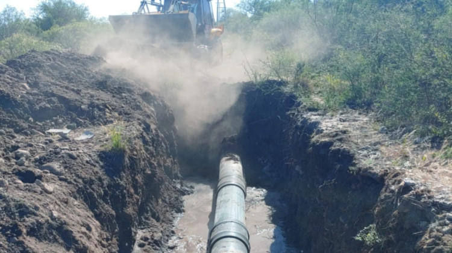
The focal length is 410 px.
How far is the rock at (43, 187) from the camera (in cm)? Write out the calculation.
Edges: (35, 180), (53, 192)
True size ≈ 29.8 cm
Size in pixels = √((53 - 35)² + (192 - 180)²) = 22 px
Distance = focal length × true size / size in pixels = 410 × 29.8 / 22 = 555.4 cm
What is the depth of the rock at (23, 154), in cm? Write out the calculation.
Edges: (14, 154), (30, 153)
True size ≈ 25.1 cm
Size in pixels = √((30 - 14)² + (154 - 153)²) = 16 px
Distance = focal length × true size / size in pixels = 410 × 25.1 / 16 = 643.2 cm
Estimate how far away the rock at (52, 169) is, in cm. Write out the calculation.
Edges: (41, 165), (64, 173)
True size ≈ 37.9 cm
Size in pixels = √((64 - 41)² + (173 - 165)²) = 24 px
Distance = focal length × true size / size in pixels = 410 × 37.9 / 24 = 647.5 cm
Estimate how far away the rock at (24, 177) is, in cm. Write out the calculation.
Edges: (15, 174), (36, 176)
True size ≈ 30.7 cm
Size in pixels = √((36 - 15)² + (176 - 174)²) = 21 px
Distance = focal length × true size / size in pixels = 410 × 30.7 / 21 = 599.4 cm
